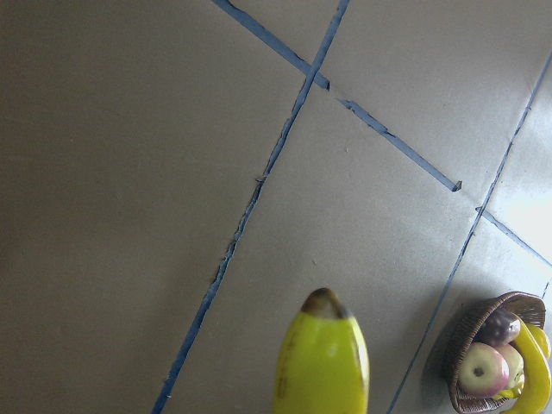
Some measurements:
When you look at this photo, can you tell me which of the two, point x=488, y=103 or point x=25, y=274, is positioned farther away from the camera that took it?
point x=488, y=103
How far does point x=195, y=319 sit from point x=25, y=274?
14.7 cm
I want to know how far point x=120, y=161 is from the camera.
29.6 cm
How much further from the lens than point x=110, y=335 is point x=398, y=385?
28.2 cm
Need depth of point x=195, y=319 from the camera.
37.0 cm
